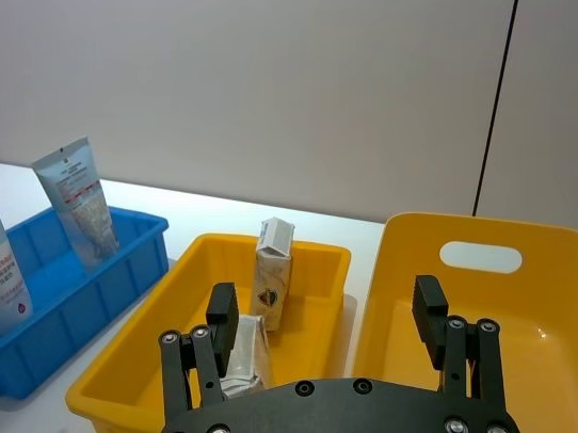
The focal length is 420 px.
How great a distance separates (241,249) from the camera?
448 mm

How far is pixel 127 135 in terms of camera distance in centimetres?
71.1

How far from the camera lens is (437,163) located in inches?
20.46

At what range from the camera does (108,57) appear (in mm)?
643

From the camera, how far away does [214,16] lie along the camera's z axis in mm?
543

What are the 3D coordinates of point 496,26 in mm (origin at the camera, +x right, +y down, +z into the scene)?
(214, -197, 424)

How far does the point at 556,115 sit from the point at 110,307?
529 millimetres

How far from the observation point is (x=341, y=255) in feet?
1.368

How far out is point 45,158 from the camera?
0.445m

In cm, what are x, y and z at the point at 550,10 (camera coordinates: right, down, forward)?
(25.7, -20.3, 40.1)

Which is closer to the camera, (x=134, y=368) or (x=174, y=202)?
(x=134, y=368)

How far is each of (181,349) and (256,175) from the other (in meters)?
0.507

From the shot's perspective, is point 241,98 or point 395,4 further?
point 241,98

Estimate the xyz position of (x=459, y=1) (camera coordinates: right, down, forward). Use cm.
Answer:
(17.6, -22.3, 42.8)

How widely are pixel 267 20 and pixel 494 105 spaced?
0.942 feet

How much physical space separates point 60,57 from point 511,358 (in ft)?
2.480

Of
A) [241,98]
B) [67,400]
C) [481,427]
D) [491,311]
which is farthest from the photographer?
[241,98]

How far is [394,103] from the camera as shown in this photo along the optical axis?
505mm

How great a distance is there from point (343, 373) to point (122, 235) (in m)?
0.339

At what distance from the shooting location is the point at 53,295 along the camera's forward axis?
51.0cm

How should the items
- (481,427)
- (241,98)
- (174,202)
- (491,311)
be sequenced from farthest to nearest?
(174,202), (241,98), (491,311), (481,427)

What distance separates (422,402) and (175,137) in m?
0.624

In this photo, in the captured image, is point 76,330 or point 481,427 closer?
point 481,427
